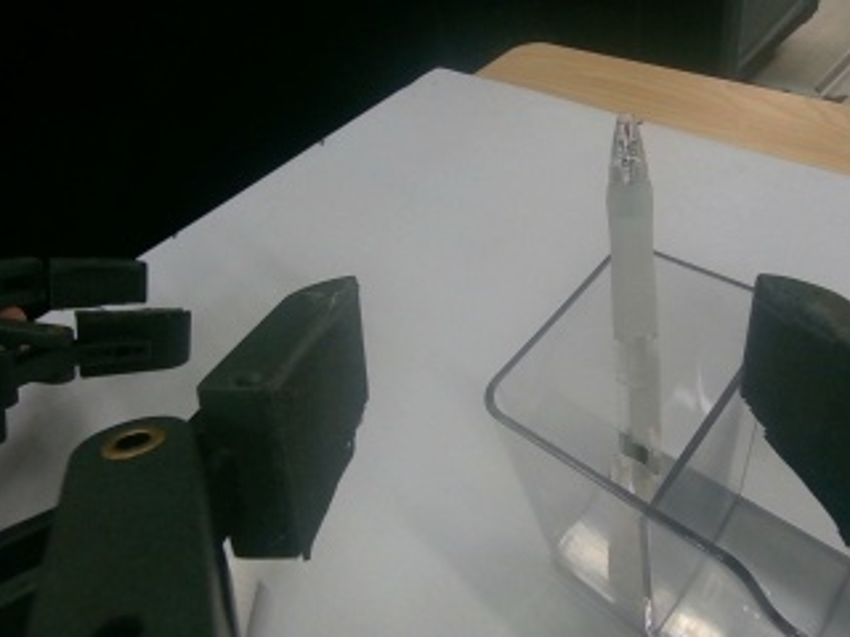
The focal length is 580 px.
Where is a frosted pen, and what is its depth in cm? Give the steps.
Location: (630, 187)
Edges: (626, 115), (639, 462)
Span in the image = √((639 - 626)² + (462 - 115)²) = 347 px
Real span ≈ 9.1 cm
Depth = focal length · real span / span in the image = 580 · 9.1 / 347 = 15.2 cm
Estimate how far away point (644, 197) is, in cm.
14.0
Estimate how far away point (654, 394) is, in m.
0.16
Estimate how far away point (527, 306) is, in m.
0.29
